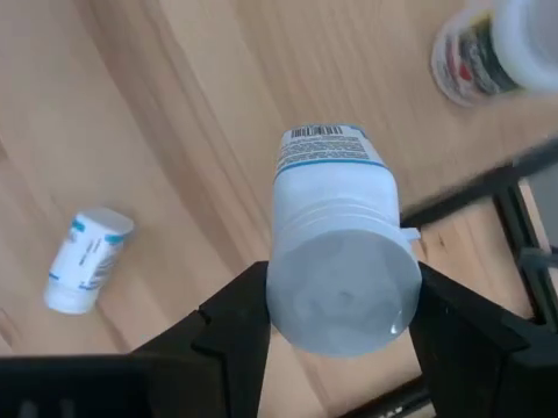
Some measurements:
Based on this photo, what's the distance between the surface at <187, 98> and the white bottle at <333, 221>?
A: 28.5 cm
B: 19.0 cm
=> A
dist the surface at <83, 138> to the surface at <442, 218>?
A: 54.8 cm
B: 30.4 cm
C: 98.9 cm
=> B
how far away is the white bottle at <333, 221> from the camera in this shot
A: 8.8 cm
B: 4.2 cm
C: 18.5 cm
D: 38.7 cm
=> A
